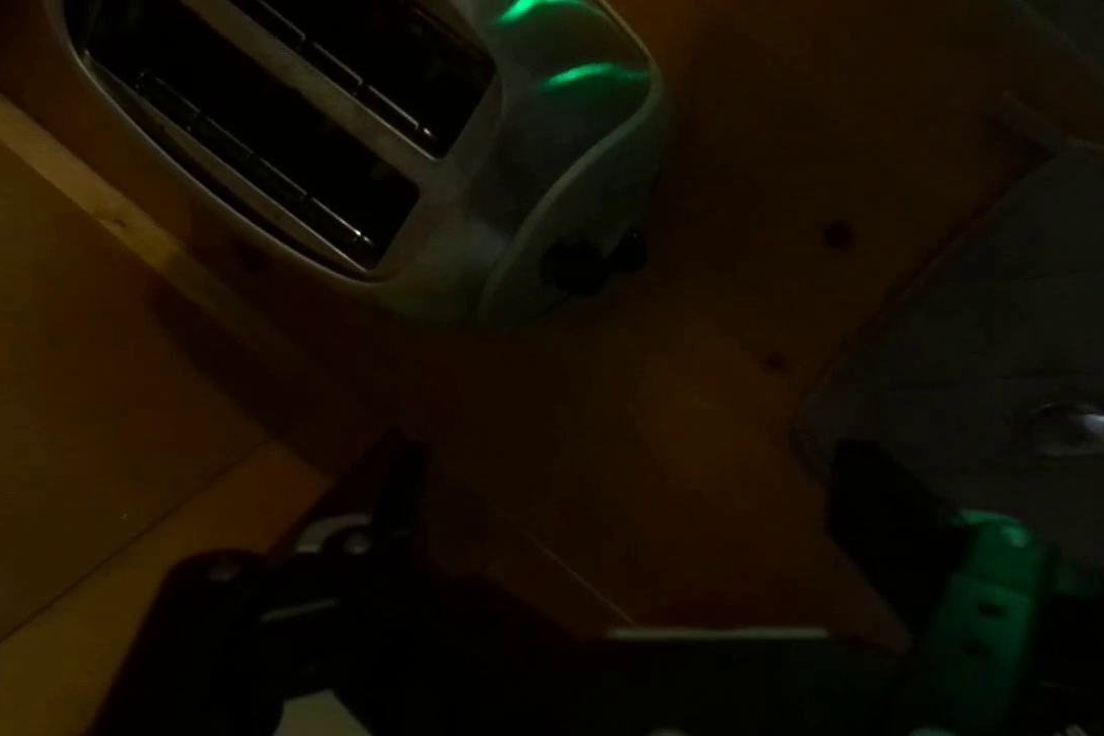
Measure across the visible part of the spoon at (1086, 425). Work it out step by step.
Actual span ≈ 2.8 cm
Endpoints: (1084, 457), (1088, 404)
Apparent span = sqrt((1088 - 1084)^2 + (457 - 404)^2) = 53 px
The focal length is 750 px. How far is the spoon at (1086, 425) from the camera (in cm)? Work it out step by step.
Distance = focal length * actual span / apparent span = 750 * 2.8 / 53 = 39.6 cm
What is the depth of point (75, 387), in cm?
38.2
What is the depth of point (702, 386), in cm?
44.3
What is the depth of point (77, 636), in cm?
30.3
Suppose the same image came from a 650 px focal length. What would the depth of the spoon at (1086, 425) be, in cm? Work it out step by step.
Distance = focal length * actual span / apparent span = 650 * 2.8 / 53 = 34.3 cm
